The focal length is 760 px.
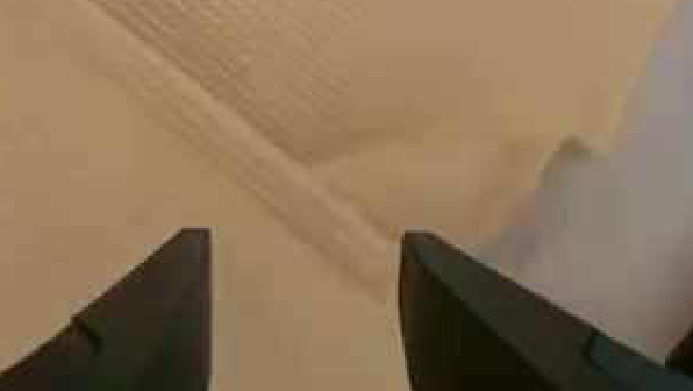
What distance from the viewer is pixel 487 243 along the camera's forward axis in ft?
0.786

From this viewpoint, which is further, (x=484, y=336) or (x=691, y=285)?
(x=691, y=285)

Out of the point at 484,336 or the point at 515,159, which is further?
the point at 515,159

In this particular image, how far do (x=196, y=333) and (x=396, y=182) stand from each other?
0.142m

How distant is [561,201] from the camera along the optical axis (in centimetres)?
25.3

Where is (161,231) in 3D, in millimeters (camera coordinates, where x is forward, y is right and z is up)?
(189, -48, -9)

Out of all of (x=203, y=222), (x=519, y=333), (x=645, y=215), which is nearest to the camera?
(x=519, y=333)

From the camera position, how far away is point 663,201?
275 mm

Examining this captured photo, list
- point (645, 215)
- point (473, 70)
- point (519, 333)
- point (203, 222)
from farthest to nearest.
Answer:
1. point (645, 215)
2. point (473, 70)
3. point (203, 222)
4. point (519, 333)

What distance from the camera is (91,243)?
180 mm

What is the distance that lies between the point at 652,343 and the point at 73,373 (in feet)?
0.828

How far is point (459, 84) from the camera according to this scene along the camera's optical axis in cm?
23.0

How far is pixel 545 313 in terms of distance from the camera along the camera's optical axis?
0.272 feet

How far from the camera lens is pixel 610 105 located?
0.260 m

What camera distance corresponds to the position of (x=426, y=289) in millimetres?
95

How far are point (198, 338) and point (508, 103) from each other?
0.172 m

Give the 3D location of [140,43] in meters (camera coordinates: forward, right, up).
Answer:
(0.181, -0.052, 0.038)

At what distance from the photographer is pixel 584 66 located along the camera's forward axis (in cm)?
25.3

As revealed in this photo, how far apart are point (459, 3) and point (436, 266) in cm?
15.0

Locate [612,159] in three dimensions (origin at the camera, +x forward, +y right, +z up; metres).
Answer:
(0.262, 0.087, 0.013)

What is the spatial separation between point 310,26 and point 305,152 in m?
0.035

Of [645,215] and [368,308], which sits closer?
[368,308]

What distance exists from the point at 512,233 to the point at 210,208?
10.0cm
